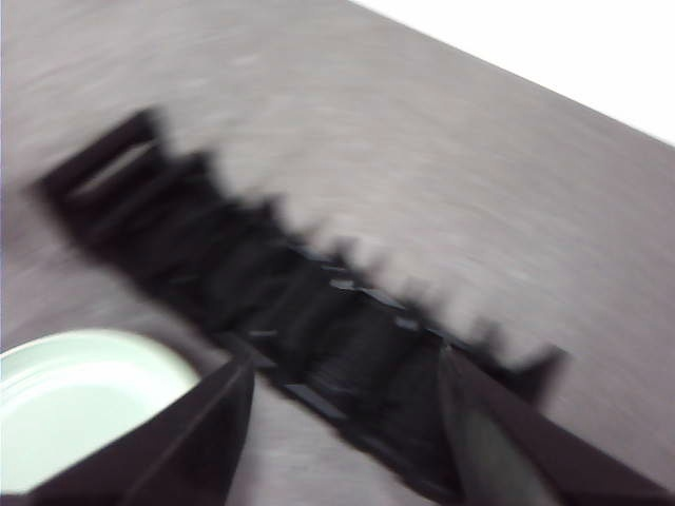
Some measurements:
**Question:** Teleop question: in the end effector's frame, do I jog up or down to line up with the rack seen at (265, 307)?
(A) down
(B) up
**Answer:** A

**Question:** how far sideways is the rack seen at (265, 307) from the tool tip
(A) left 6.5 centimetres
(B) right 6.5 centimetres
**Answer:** A

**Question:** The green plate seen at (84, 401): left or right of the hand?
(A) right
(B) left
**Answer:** B

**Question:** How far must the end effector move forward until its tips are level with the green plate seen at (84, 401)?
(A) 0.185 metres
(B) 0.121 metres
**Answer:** A

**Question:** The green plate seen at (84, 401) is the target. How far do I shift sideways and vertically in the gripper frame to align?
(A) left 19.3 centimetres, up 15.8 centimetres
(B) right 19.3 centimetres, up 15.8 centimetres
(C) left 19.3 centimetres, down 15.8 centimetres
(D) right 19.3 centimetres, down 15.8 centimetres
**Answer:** C

